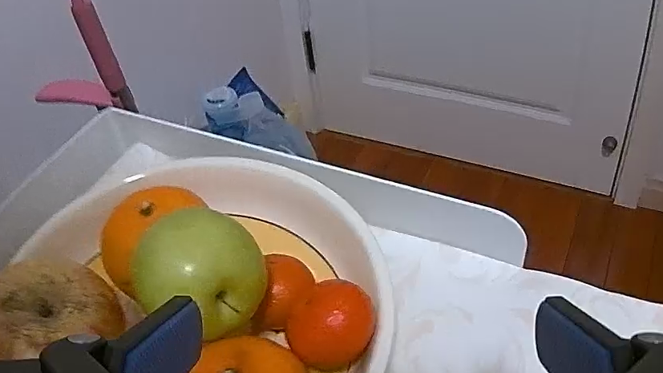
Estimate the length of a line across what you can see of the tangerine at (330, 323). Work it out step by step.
Real size ≈ 3.1 cm
Endpoints: (303, 300), (362, 350)
Apparent size = √((362 - 303)² + (350 - 300)²) = 77 px
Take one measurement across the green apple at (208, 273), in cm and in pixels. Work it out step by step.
Real size ≈ 5.4 cm
Endpoints: (140, 240), (261, 299)
Apparent size = √((261 - 140)² + (299 - 240)²) = 135 px
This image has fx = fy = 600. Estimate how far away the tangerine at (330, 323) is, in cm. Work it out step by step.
Distance = focal length · real size / apparent size = 600 · 3.1 / 77 = 24.2 cm
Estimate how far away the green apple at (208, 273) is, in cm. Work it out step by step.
Distance = focal length · real size / apparent size = 600 · 5.4 / 135 = 24.0 cm
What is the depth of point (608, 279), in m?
1.185
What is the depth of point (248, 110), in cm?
95.0
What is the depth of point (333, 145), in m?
1.566
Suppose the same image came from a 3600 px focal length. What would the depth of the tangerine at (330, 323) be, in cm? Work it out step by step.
Distance = focal length · real size / apparent size = 3600 · 3.1 / 77 = 144.9 cm
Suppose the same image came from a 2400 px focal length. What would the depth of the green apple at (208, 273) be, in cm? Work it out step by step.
Distance = focal length · real size / apparent size = 2400 · 5.4 / 135 = 96.0 cm
